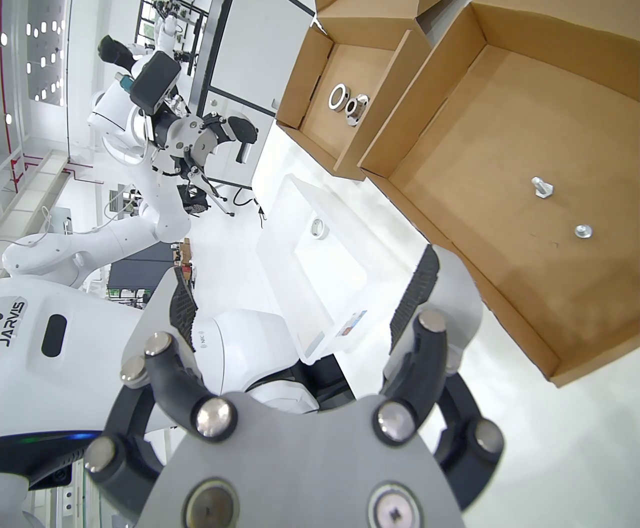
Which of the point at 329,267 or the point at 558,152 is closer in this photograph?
the point at 558,152

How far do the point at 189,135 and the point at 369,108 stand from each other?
27.2 cm

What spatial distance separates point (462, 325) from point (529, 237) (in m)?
0.24

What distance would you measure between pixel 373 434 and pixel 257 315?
1.841ft

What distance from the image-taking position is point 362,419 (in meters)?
0.06

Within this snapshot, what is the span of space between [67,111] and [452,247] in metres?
7.42

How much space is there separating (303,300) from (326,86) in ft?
1.61

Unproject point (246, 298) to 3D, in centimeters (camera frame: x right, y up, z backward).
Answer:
(-63.6, -43.2, -243.7)

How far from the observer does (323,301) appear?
497mm

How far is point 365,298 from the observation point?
296mm

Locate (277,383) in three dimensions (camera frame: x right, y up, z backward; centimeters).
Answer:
(-6.9, -27.9, -52.2)

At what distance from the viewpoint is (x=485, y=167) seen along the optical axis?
26.8cm

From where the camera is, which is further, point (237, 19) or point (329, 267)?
point (237, 19)

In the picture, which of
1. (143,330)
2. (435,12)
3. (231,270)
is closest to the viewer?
(143,330)

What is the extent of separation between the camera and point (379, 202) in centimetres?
39.8

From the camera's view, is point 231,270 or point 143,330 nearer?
point 143,330

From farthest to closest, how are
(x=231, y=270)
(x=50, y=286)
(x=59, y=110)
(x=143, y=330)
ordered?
(x=59, y=110)
(x=231, y=270)
(x=50, y=286)
(x=143, y=330)

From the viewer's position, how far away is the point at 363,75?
1.469 feet

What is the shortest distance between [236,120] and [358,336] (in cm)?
40.3

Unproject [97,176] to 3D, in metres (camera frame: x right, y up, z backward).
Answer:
(-4.801, 1.836, -5.291)

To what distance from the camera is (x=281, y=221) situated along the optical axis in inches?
20.77

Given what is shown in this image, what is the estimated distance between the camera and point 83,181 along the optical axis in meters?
5.17

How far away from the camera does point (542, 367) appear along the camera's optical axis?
17.4cm
